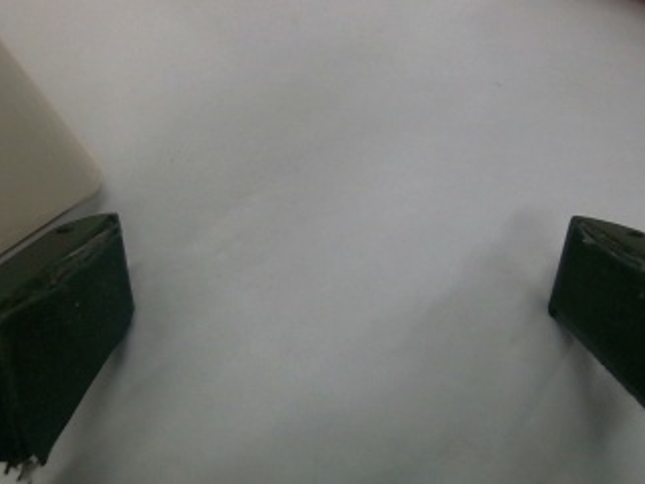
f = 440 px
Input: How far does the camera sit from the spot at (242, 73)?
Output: 12.3 cm.
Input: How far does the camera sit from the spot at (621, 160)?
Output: 11.8 cm.
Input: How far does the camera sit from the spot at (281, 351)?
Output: 9.3 cm.
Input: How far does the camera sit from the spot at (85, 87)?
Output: 11.8 cm.
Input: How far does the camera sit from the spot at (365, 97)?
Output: 12.2 cm.
